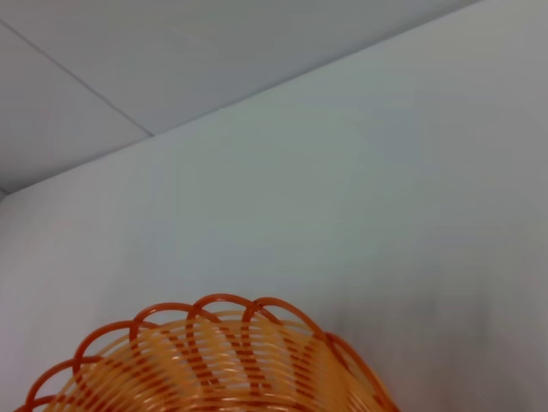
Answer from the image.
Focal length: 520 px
Prompt: Is the point at <35, 316> more distant from the camera than 30 inches?
A: Yes
B: No
Response: B

Prompt: Between the point at <390, 372> and the point at <54, 183>, what's closest to the camera?
A: the point at <54, 183>
B: the point at <390, 372>
Response: B

Prompt: If I'm looking through this camera, how far away is the point at <94, 20>?
A: 16.8 inches
B: 25.1 inches
Response: A

Prompt: Guess how far the point at <476, 216> is from the lens.
A: 6.8 inches
B: 9.9 inches
Response: B

Prompt: What's the camera's distance to the point at <195, 233>?
A: 27.1 inches
B: 45.7 inches
C: 16.0 inches
D: 9.5 inches
Response: C

Prompt: Camera distance of the point at <464, 247>?
A: 19.2 inches
B: 9.8 inches
Response: B

Prompt: Measure the point at <195, 233> to the point at <476, 216>, straight line.
A: 5.2 inches
B: 8.7 inches
Response: B

